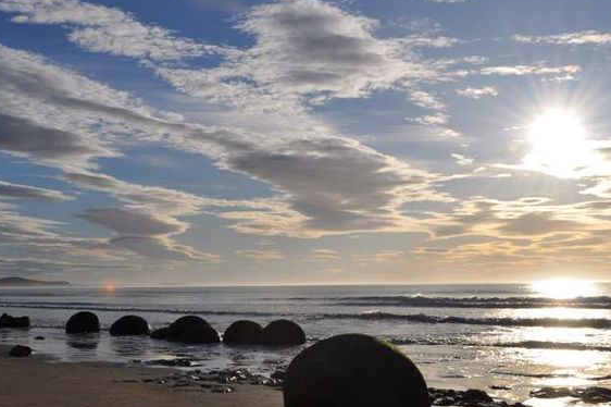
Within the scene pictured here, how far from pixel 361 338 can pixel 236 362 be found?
9685 mm

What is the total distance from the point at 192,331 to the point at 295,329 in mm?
3755

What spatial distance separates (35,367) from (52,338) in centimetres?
997

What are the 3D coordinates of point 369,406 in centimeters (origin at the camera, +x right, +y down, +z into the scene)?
(71, 230, 795)

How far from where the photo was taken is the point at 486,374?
1568cm

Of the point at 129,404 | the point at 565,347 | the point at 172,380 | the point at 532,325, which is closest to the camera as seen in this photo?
the point at 129,404

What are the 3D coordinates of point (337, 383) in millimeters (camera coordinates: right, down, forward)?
(358, 2065, 8000)

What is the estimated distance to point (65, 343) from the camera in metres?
22.5

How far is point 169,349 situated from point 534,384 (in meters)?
11.0

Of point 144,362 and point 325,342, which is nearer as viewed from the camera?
point 325,342

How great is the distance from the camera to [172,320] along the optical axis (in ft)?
118

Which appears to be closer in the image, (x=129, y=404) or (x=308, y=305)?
(x=129, y=404)

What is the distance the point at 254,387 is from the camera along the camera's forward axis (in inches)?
505

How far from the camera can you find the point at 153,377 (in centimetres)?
1398

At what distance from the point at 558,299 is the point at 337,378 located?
57135mm

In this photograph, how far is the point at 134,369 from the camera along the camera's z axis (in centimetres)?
1535

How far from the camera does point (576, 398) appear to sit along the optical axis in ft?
40.8

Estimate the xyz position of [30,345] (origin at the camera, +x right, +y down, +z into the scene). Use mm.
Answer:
(-8678, 4505, 21242)

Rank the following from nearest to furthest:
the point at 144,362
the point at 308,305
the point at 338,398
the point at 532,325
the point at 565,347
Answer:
the point at 338,398
the point at 144,362
the point at 565,347
the point at 532,325
the point at 308,305

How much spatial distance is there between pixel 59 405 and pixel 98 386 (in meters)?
2.36

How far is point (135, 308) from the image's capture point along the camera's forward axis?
165 ft

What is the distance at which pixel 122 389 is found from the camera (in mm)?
12043
